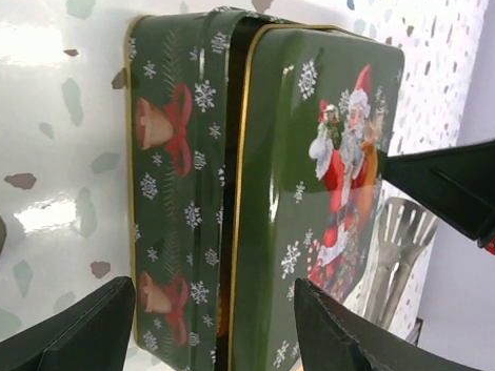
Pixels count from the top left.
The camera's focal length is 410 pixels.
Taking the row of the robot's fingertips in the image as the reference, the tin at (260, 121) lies above it.
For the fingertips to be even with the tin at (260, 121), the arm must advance 44 millimetres.
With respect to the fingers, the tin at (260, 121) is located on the right.
